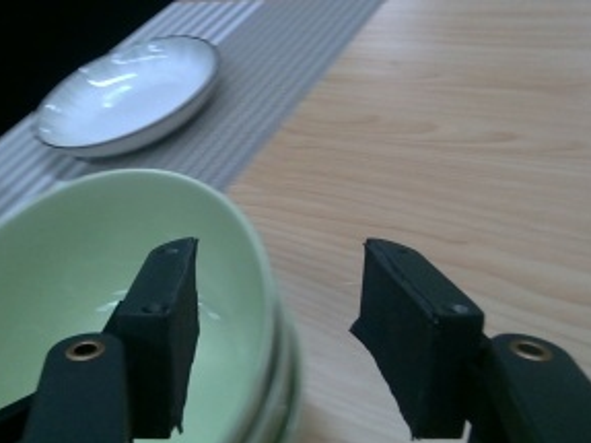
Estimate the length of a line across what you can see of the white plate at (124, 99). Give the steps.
True span: about 17.4 cm
Edges: (43, 141), (216, 54)
Span in the image = sqrt((216 - 43)^2 + (141 - 54)^2) = 194 px
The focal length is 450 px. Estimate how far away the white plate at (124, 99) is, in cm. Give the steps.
Depth = focal length * true span / span in the image = 450 * 17.4 / 194 = 40.4 cm
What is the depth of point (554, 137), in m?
0.27
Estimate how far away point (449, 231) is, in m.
0.25
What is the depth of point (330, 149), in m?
0.32
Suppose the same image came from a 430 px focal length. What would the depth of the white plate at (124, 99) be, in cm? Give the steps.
Depth = focal length * true span / span in the image = 430 * 17.4 / 194 = 38.6 cm
